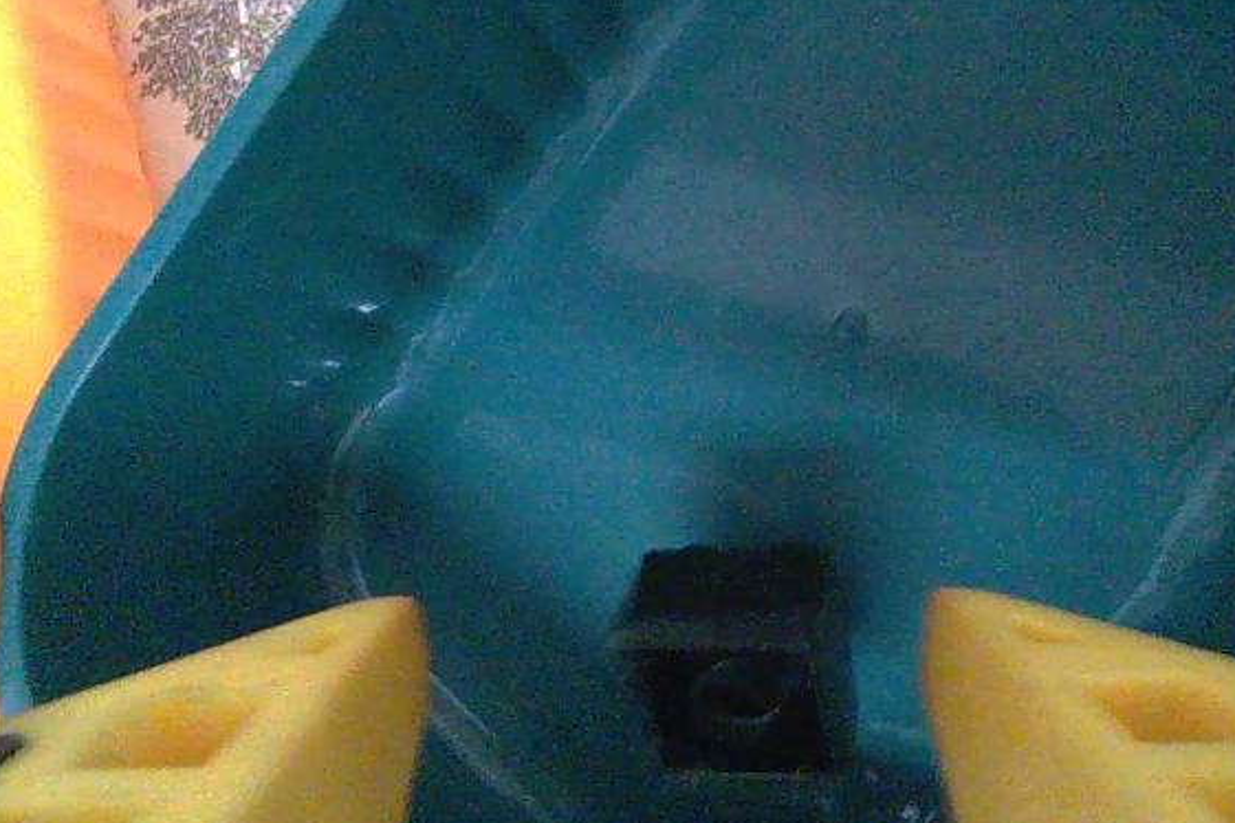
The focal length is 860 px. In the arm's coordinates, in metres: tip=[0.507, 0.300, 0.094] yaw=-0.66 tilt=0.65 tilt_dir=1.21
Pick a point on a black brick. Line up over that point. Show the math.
Black brick: pixel (727, 683)
Going straight down, the gripper lands at: (725, 590)
Gap right in the image ≈ 0.001 m
Gap up in the image ≈ -0.012 m
Image right, in the arm's axes = (cos(yaw), sin(yaw)) = (cos(-0.66), sin(-0.66)) = (0.790, -0.613)
Image up, in the arm's axes = (-sin(yaw), cos(yaw)) = (0.613, 0.790)
Move = gap right * image right + gap up * image up = 0.001 * (0.790, -0.613) + (-0.012) * (0.613, 0.790) = (-0.007, -0.010) m
New position = tip + move = (0.507, 0.300) + (-0.007, -0.010) = (0.500, 0.290) m
Length of the move = sqrt((-0.007)^2 + (-0.010)^2) = 0.012 m
Lined up already (within 0.02 m)? 0.012 < 0.02, so yes
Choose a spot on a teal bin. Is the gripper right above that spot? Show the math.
Teal bin: pixel (613, 113)
Going straight down, the gripper lands at: (725, 590)
Gap right in the image ≈ -0.024 m
Gap up in the image ≈ 0.089 m
Image right, in the arm's axes = (cos(yaw), sin(yaw)) = (cos(-0.66), sin(-0.66)) = (0.790, -0.613)
Image up, in the arm's axes = (-sin(yaw), cos(yaw)) = (0.613, 0.790)
Move = gap right * image right + gap up * image up = -0.024 * (0.790, -0.613) + 0.089 * (0.613, 0.790) = (0.036, 0.085) m
New position = tip + move = (0.507, 0.300) + (0.036, 0.085) = (0.543, 0.385) m
Length of the move = sqrt(0.036^2 + 0.085^2) = 0.092 m
Lined up (within 0.02 m)? 0.092 >= 0.02, so no
